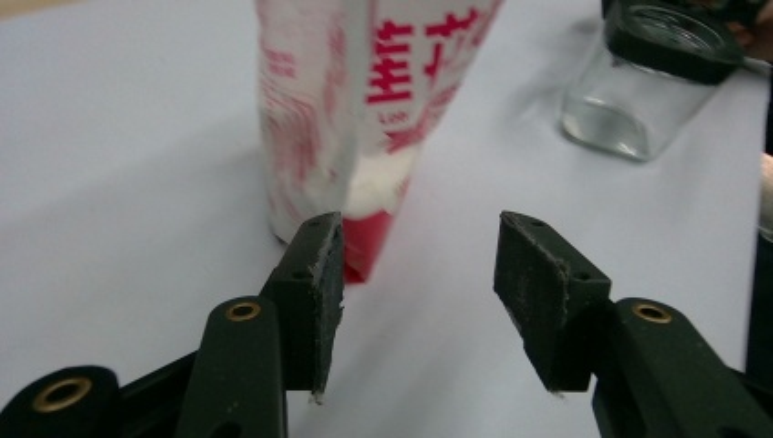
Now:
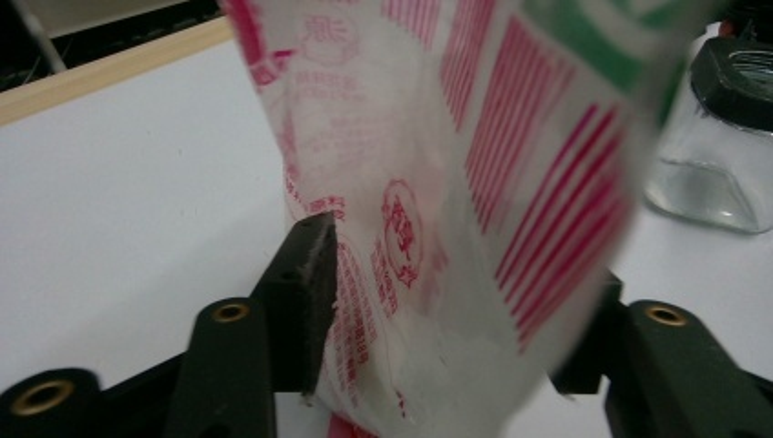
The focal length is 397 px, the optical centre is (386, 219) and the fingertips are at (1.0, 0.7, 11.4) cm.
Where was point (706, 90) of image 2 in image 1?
[609, 33]
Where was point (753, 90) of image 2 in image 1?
[639, 31]
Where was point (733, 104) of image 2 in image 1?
[627, 44]
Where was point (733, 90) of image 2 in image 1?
[626, 31]
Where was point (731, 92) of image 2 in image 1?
[625, 33]
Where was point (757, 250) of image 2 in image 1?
[646, 175]
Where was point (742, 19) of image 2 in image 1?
out of view
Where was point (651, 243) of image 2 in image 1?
[563, 164]
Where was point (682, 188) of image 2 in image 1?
[595, 125]
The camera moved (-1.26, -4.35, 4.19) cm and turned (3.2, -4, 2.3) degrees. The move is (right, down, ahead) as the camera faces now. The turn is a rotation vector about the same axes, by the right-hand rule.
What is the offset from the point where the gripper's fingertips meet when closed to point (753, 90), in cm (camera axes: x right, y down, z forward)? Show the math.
In image 1: (639, 31)
Lens distortion: small
Without the rotation = (639, 31) rotated by (-3.2, 4, -2.3) degrees = (665, 39)
Disparity in x = 665 - 753 = -88 px
Pixels from centre = 665 - 386 = 279 px
Depth = (focal length * move right - pixels from centre * move ahead) / disparity = (397 * (-1.26) - 279 * 4.19) / (-88) = (-500.22 - 1169.01) / (-88) = -1669.23 / (-88) = 19.0 cm
Right of the camera = (x - centre x) * depth / focal length = (753 - 386) * 19.0 / 397 = 17.6 cm
Down from the camera = (y - centre y) * depth / focal length = (90 - 219) * 19.0 / 397 = -6.2 cm
From the fingertips = (right, down, depth) - fingertips = (17.6, -6.2, 19.0) - (1.0, 0.7, 11.4) = (16.6, -6.9, 7.6) cm
Between the fingers? no
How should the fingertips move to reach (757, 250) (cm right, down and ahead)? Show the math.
In image 1: (646, 175)
Lens distortion: small
Without the rotation = (646, 175) rotated by (-3.2, 4, -2.3) degrees = (684, 184)
Disparity in x = 684 - 757 = -73 px
Pixels from centre = 684 - 386 = 298 px
Depth = (focal length * move right - pixels from centre * move ahead) / disparity = (397 * (-1.26) - 298 * 4.19) / (-73) = (-500.22 - 1248.62) / (-73) = -1748.84 / (-73) = 24.0 cm
Right of the camera ~ 22.6 cm
Down from the camera ~ 1.9 cm
From the fingertips = (right, down, depth) - fingertips = (22.6, 1.9, 24.0) - (1.0, 0.7, 11.4) = (21.6, 1.2, 12.6) cm
Between the fingers? no
